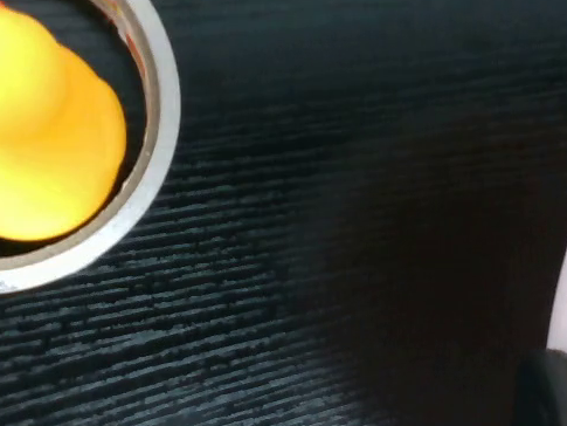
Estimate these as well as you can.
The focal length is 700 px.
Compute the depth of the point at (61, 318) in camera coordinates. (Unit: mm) ~188mm
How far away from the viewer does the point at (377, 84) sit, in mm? ~219mm
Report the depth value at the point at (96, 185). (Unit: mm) ~181mm
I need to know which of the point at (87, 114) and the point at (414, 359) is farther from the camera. the point at (414, 359)
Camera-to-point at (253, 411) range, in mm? ~199mm
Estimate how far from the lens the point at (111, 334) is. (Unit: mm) ~191mm
